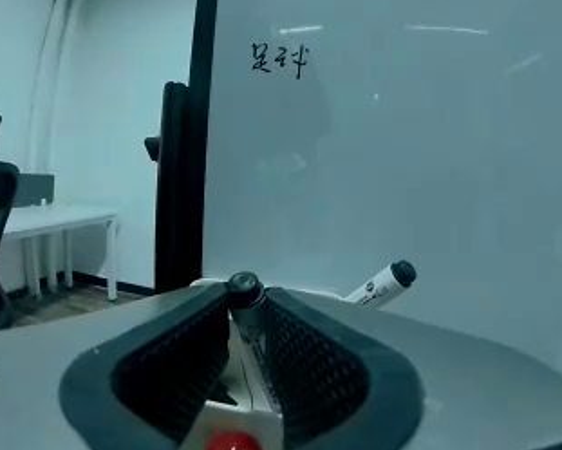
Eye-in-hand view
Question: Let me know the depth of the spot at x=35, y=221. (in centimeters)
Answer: 128

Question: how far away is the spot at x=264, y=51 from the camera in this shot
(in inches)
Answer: 8

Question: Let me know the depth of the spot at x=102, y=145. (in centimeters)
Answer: 186

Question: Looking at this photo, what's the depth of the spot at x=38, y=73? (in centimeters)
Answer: 148

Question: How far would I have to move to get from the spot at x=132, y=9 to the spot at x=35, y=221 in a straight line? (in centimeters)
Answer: 188

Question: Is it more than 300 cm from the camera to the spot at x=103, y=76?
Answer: no

